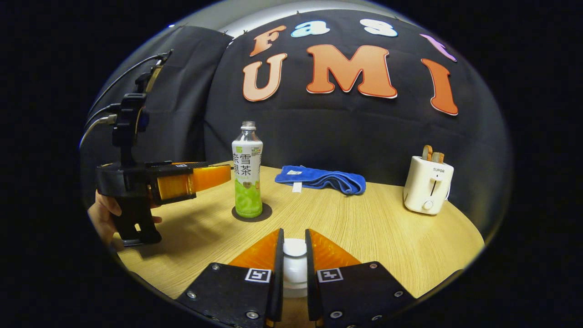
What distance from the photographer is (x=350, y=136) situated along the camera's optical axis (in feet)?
1.560

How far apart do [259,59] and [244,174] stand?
0.746 m

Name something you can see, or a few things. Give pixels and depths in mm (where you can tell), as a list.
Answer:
- white teacup lid (294,249)
- white toaster (428,184)
- wooden table (387,237): 192 mm
- folded blue cloth (321,180): 441 mm

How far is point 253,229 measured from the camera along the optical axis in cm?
23.0

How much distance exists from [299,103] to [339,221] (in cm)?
49.3

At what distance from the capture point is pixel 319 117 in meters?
0.507

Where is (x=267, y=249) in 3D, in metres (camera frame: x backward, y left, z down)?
(-0.103, 0.022, 0.078)

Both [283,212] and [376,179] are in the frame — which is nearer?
[283,212]

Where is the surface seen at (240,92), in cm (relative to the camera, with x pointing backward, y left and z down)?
(-64.4, 28.0, -46.0)

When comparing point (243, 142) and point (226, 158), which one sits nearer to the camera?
point (243, 142)

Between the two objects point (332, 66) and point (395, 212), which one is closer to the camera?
point (395, 212)

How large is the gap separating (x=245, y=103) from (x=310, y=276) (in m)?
0.771

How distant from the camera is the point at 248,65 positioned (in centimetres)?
59.1

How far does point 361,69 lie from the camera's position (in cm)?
36.4

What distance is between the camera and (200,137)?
0.803m

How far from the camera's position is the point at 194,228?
20.0 centimetres

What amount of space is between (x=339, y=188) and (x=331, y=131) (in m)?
0.235

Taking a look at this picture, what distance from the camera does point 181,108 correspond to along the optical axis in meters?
0.618
